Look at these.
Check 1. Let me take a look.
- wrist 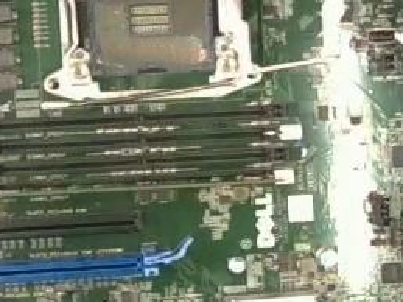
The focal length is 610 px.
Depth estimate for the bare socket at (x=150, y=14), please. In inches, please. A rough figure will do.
11 in

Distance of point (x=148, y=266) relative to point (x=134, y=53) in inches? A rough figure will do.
4 in

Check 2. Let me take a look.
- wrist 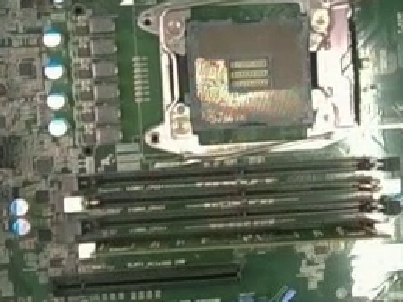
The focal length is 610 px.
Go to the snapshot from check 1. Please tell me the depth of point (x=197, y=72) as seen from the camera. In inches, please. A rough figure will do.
12 in

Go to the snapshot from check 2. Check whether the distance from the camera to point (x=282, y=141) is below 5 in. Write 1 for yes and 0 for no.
0

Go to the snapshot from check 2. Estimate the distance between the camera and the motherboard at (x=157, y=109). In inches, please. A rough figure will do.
12 in

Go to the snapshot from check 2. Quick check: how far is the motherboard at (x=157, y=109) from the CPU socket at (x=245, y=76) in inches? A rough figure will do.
2 in

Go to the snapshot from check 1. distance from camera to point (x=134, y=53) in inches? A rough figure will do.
11 in

